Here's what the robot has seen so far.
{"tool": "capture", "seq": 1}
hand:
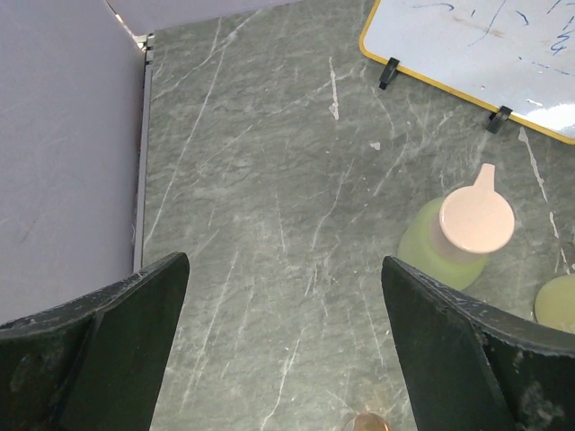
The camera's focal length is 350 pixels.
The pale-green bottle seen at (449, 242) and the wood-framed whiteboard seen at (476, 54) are 29.8 cm apart.
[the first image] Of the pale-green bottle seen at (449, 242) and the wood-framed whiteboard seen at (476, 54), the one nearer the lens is the pale-green bottle.
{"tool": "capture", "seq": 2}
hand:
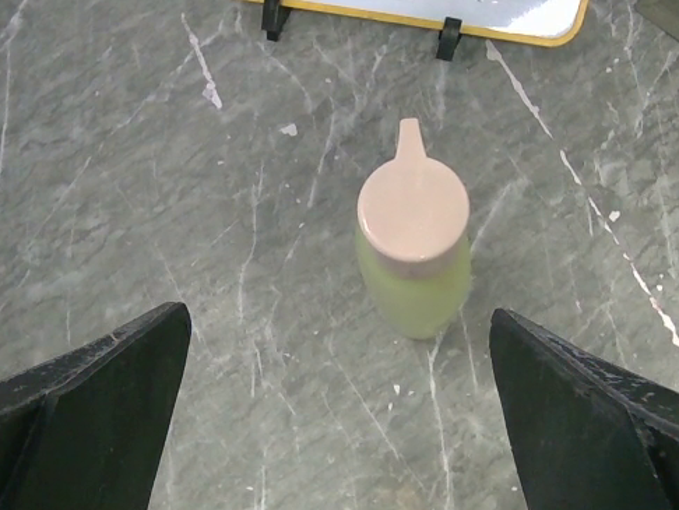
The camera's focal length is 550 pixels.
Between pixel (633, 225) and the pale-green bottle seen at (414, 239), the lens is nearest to the pale-green bottle seen at (414, 239).
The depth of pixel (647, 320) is 38.4 cm.
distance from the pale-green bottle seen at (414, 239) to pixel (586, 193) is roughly 24.0 cm
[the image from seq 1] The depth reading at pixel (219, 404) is 39.9 cm.
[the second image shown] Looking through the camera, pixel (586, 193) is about 41.0 cm away.
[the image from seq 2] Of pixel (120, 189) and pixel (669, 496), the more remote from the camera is pixel (120, 189).
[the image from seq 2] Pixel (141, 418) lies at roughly 11.7 cm from the camera.
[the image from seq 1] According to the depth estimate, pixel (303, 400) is 38.6 cm from the camera.
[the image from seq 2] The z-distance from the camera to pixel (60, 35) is 49.8 cm.
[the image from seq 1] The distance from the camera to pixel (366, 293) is 40.8 cm.
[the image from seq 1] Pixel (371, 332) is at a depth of 39.5 cm.
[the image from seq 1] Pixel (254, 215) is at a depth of 45.8 cm.
